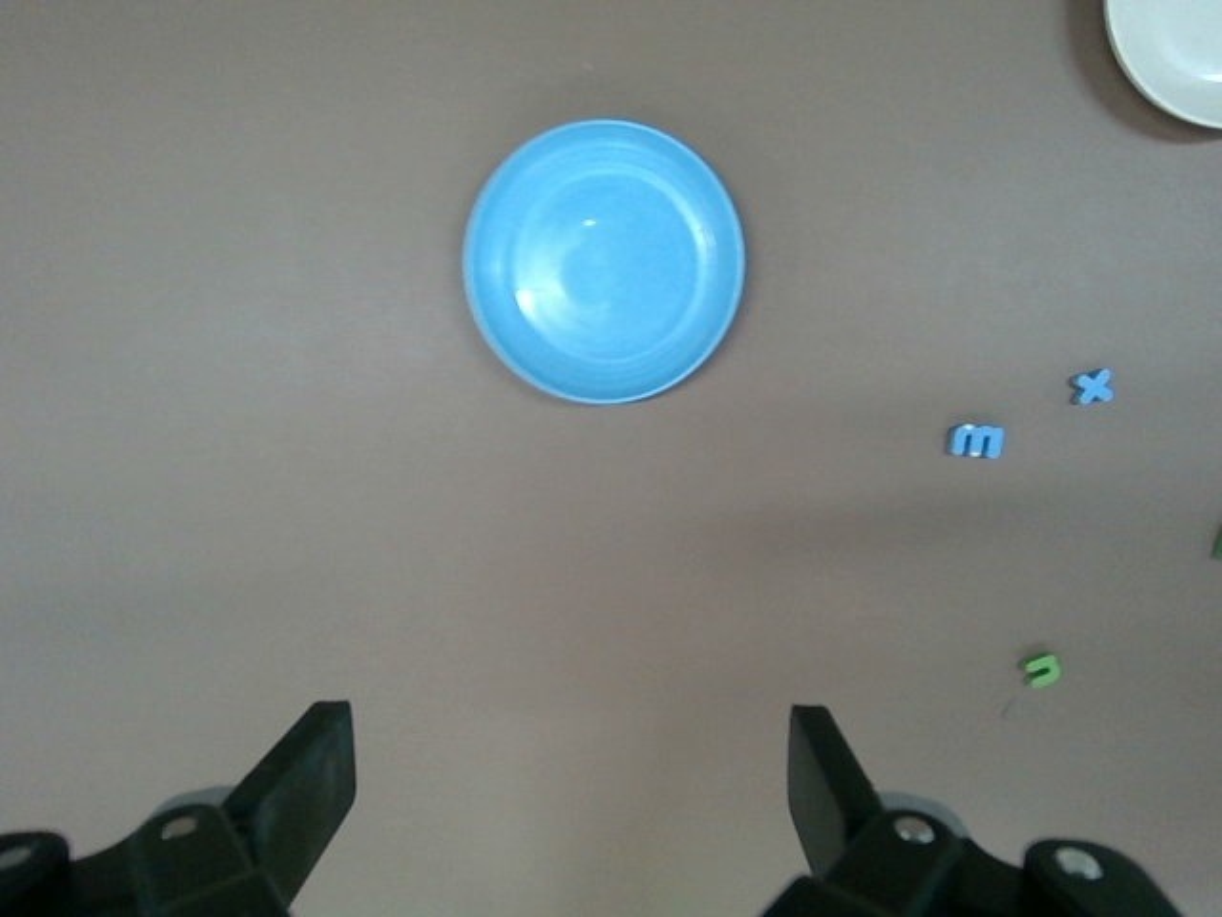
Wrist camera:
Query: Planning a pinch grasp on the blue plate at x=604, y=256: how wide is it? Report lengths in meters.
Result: 0.200 m
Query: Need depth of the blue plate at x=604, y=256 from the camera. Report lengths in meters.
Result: 0.550 m
